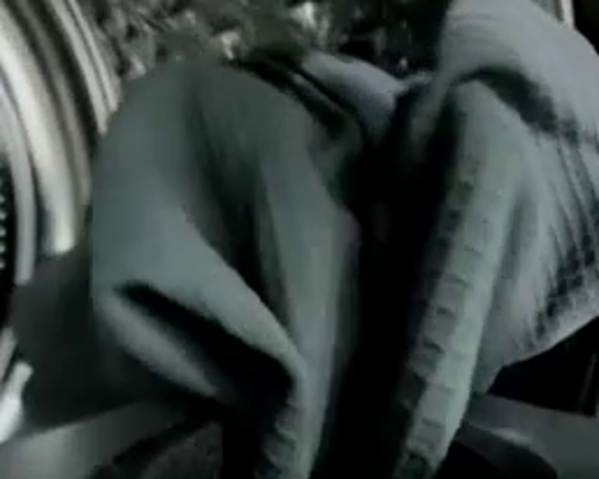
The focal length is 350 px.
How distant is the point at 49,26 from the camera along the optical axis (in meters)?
0.21

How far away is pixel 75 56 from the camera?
0.23 metres

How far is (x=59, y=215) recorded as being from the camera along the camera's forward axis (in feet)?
0.84

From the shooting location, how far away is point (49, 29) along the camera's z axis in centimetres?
21.1

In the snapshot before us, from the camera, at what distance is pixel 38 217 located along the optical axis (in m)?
0.25
